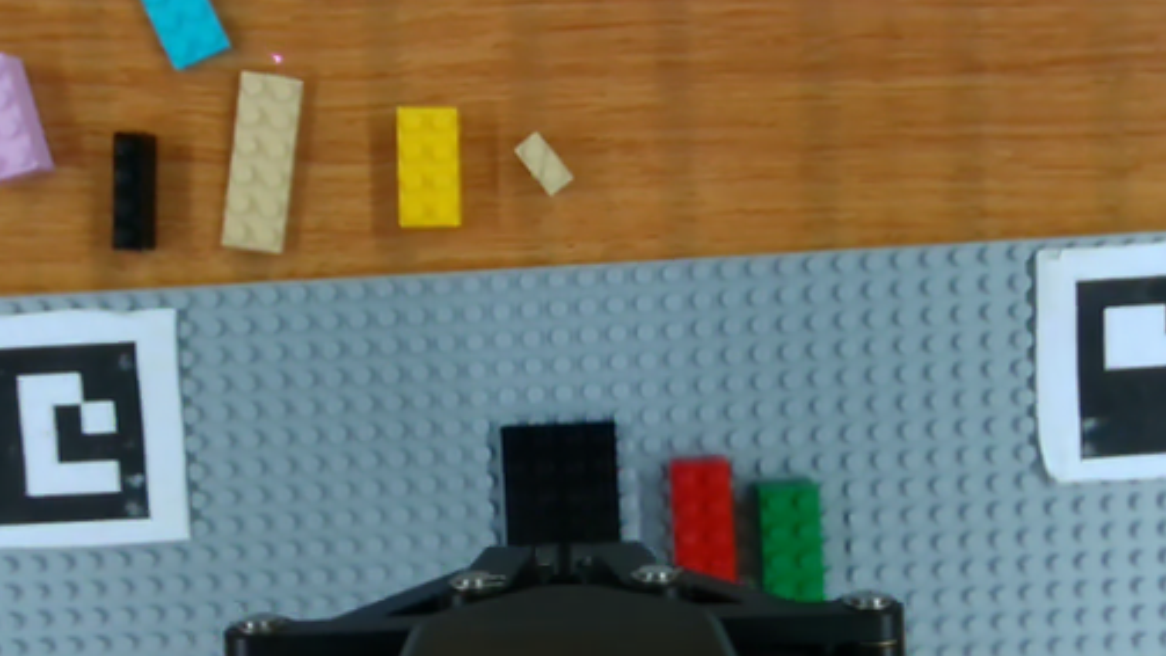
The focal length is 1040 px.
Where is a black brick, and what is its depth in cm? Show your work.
Pixel: (562, 485)
Endpoints: (504, 485), (618, 480)
Size in pixels = √((618 − 504)² + (485 − 480)²) = 114 px
Physical size ≈ 3.1 cm
Depth = focal length × physical size / size in pixels = 1040 × 3.1 / 114 = 28.3 cm
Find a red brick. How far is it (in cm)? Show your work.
Pixel: (698, 518)
Endpoints: (673, 521), (733, 517)
Size in pixels = √((733 − 673)² + (521 − 517)²) = 60 px
Physical size ≈ 1.6 cm
Depth = focal length × physical size / size in pixels = 1040 × 1.6 / 60 = 27.7 cm
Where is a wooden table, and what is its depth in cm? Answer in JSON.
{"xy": [868, 70], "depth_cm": 28.7}
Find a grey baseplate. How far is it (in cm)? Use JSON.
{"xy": [515, 362], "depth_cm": 29.2}
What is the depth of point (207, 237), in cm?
29.1
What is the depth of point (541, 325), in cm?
29.1
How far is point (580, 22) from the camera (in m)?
0.287
